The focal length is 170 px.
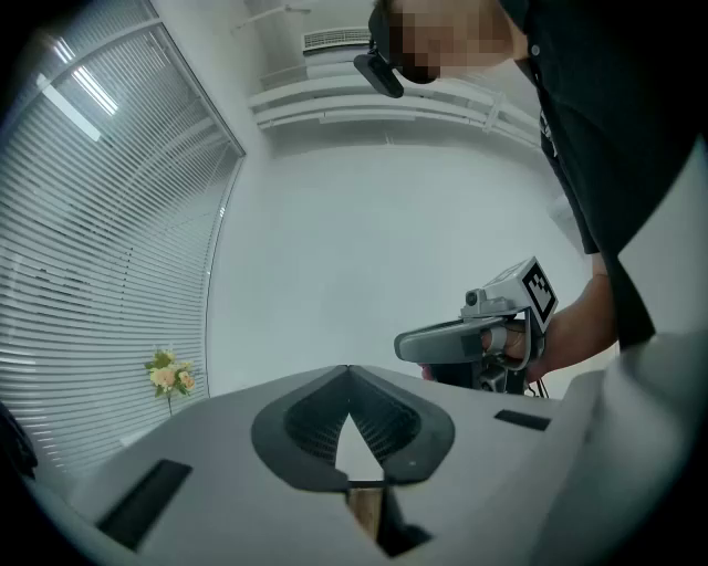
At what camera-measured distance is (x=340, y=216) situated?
1.093 metres

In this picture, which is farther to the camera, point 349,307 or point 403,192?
point 403,192

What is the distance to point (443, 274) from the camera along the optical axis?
976mm

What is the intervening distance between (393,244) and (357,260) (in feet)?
0.819

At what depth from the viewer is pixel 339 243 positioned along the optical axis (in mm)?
1048

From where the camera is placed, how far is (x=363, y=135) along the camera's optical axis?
1285 mm

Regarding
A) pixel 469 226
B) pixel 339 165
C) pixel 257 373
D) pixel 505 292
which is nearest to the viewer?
pixel 505 292

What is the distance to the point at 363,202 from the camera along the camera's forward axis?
110.8cm

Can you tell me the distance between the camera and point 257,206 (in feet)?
3.787

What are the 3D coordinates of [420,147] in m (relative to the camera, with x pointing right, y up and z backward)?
(0.627, 1.263, -1.225)

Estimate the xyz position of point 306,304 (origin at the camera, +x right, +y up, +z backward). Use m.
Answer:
(-0.278, -0.128, -0.977)

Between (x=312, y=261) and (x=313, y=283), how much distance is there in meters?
0.145

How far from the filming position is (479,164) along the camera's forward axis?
3.833ft

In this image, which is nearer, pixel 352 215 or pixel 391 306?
pixel 391 306

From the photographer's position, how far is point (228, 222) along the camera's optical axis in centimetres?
86.5

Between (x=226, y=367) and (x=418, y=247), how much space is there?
1398 mm

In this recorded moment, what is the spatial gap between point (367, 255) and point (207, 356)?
1.077 m
